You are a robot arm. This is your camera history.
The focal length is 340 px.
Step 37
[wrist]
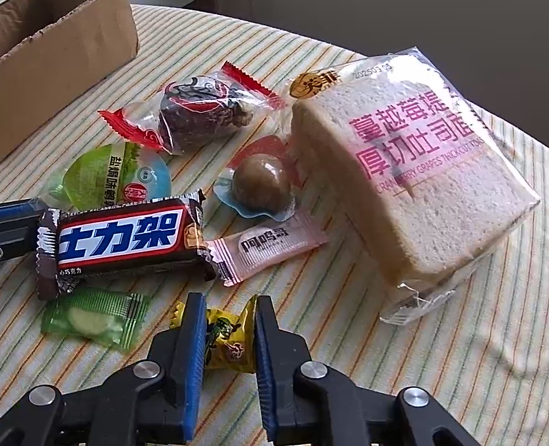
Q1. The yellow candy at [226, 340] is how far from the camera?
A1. 4.3in

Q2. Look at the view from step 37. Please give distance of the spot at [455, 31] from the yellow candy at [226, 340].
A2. 24.0in

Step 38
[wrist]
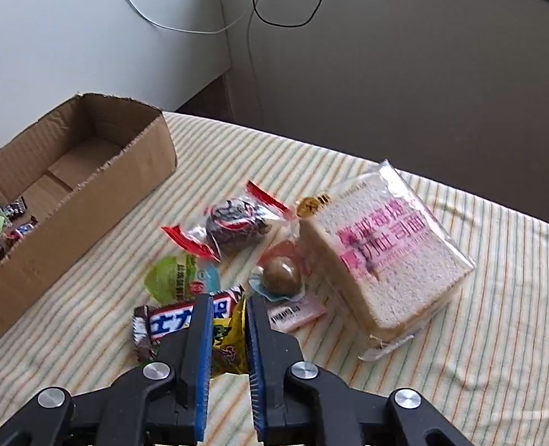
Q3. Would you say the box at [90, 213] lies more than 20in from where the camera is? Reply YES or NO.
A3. NO

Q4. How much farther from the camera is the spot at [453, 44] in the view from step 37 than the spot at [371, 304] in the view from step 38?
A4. 11.3in

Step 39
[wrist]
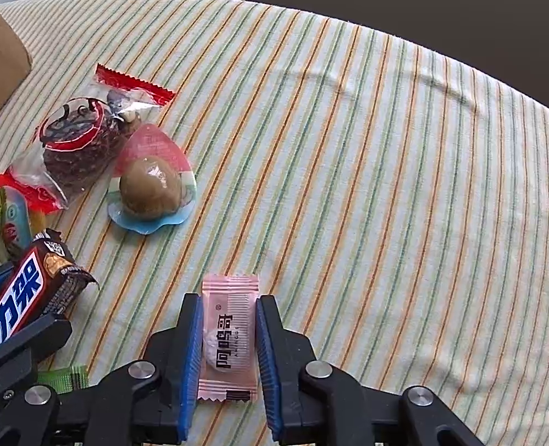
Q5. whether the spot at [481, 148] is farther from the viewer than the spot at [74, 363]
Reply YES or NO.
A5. YES

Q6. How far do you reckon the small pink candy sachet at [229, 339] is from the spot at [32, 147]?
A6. 4.7in

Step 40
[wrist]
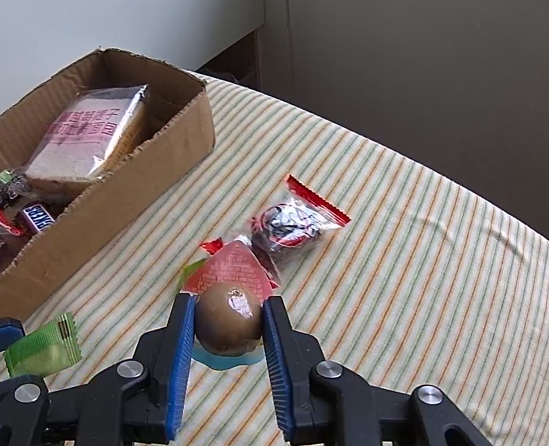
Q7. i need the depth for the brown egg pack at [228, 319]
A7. 4.4in

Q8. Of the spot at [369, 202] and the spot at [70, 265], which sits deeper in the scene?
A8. the spot at [369, 202]

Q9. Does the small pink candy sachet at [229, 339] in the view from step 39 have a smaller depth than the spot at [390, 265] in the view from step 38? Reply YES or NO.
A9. YES

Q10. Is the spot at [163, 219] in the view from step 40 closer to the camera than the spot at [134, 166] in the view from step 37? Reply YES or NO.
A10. NO

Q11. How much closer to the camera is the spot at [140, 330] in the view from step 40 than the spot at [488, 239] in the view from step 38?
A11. 2.0in

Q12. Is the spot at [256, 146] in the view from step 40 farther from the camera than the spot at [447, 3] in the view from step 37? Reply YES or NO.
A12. NO

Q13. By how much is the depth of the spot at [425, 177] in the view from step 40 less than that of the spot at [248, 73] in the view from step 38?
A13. 18.5in

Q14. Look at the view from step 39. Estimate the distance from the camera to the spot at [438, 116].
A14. 6.1in

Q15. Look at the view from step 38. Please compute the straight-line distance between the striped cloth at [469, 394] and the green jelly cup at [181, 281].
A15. 8.2in

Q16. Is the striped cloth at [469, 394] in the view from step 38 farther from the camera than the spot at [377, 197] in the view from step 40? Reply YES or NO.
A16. NO

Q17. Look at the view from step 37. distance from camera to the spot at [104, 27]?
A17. 6.9in

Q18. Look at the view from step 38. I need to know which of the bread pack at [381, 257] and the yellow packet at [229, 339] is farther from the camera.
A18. the bread pack

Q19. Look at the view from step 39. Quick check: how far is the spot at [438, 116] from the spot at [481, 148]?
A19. 1.1in

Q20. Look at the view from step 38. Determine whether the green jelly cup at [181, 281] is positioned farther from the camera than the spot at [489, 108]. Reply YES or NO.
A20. NO

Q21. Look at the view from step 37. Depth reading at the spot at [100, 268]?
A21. 4.6in

